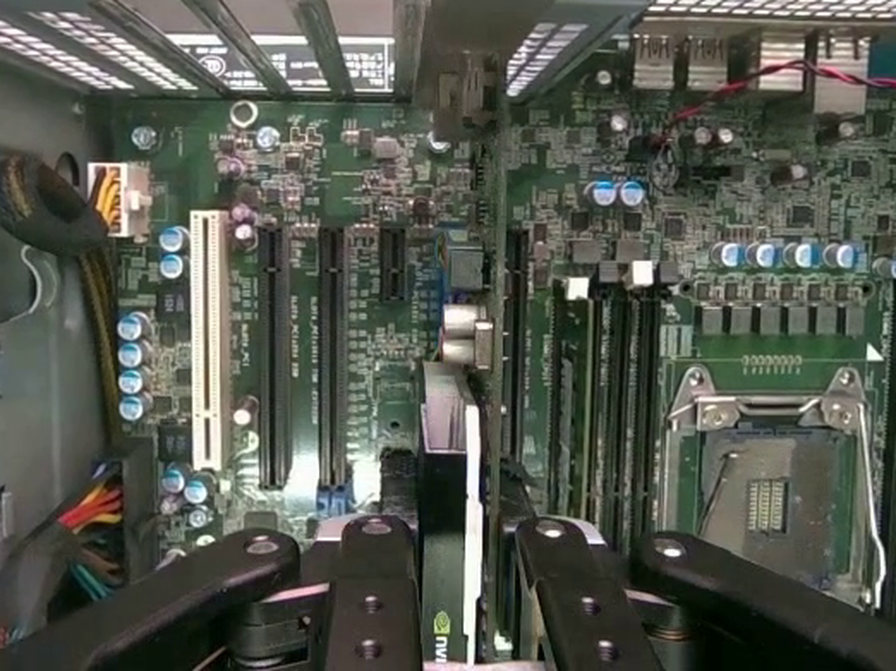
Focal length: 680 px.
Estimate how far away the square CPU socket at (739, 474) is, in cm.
25.3
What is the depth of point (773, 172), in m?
0.24
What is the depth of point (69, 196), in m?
0.19
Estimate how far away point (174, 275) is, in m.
0.22
